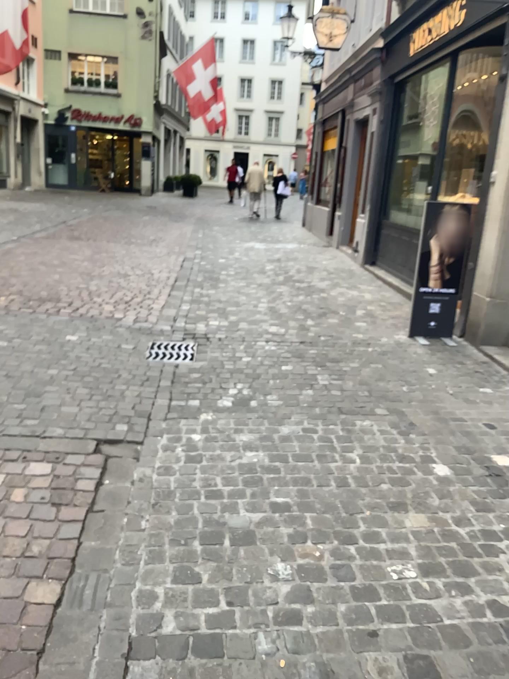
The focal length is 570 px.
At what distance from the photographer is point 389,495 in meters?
2.60

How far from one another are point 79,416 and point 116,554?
1.22 meters

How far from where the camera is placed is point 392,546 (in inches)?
88.7

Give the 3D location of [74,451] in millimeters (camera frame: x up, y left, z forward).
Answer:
(-583, 879, 2801)

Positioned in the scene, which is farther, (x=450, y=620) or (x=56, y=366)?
(x=56, y=366)

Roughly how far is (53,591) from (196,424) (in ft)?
4.53

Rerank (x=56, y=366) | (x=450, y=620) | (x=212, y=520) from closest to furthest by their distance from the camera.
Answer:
(x=450, y=620) < (x=212, y=520) < (x=56, y=366)

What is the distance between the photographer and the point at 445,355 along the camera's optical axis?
4582 mm

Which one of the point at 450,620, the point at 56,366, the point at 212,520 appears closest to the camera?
the point at 450,620

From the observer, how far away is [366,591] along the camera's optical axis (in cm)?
200

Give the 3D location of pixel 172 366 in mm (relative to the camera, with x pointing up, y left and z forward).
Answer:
(-243, 581, 4090)

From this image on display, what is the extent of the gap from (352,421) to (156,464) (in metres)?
1.21

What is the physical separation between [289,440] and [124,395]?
1.10 m

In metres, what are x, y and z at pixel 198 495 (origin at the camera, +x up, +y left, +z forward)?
(-0.72, 0.24, 2.51)

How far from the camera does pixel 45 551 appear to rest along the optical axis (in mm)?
2090

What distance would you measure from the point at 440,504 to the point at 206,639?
1.28 meters

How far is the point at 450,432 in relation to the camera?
10.8 ft

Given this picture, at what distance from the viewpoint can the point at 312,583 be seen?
203 cm

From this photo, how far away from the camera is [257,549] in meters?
2.19

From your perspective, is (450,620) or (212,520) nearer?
(450,620)

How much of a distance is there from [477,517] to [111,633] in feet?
5.21

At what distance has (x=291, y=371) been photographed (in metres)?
4.10
